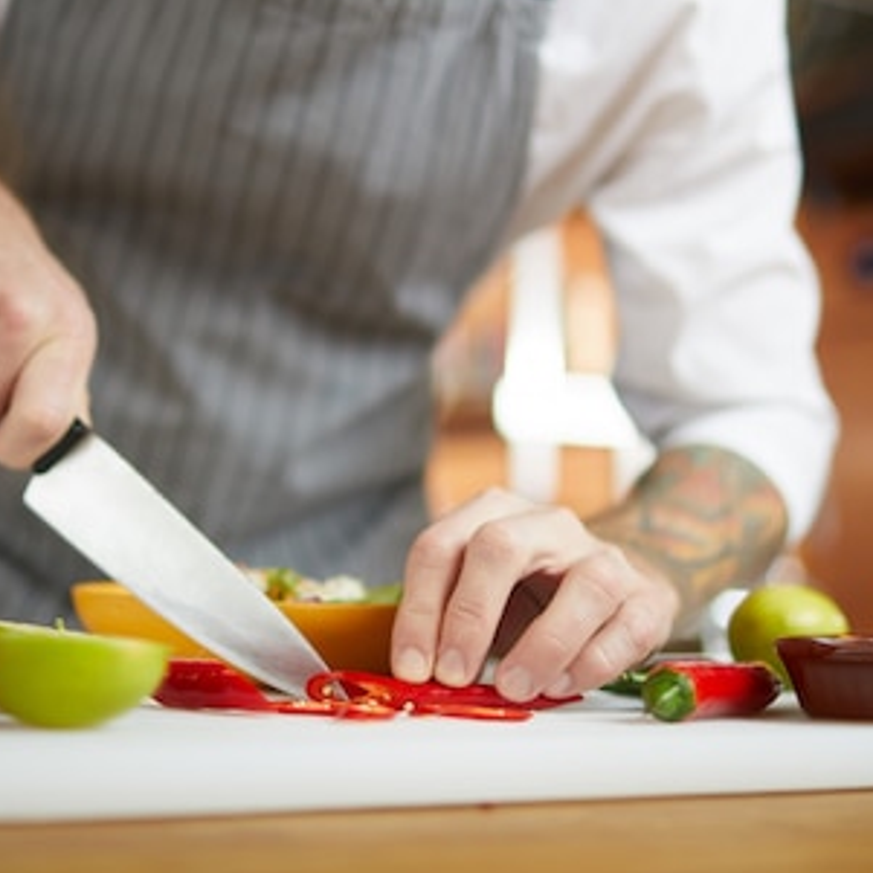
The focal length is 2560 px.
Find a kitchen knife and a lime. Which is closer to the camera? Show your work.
Kitchen knife: pixel (166, 558), depth ≈ 97.3 cm
Lime: pixel (65, 674), depth ≈ 82.8 cm
Comparison: 82.8 < 97.3
Closer: lime
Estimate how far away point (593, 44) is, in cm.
129.7
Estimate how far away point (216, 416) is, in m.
1.277
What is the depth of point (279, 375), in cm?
129.6
